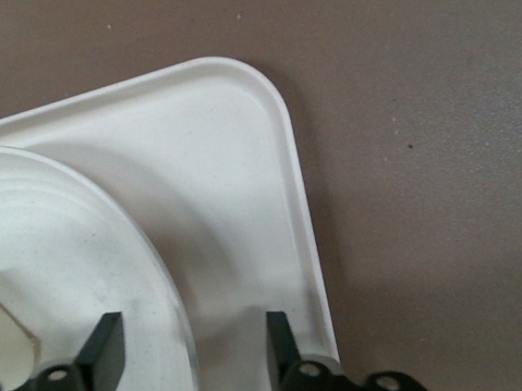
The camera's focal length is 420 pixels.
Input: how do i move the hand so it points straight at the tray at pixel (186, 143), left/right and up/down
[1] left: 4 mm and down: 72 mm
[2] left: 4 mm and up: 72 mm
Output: [2]
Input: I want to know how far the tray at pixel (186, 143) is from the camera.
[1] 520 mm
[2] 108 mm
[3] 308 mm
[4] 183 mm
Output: [4]
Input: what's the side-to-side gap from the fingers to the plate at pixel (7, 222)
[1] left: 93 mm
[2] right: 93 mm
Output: [1]
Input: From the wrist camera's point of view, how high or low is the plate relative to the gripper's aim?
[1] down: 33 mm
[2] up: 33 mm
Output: [2]
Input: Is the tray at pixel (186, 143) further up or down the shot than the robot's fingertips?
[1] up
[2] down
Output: [1]
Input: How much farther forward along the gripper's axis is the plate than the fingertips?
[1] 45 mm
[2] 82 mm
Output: [1]
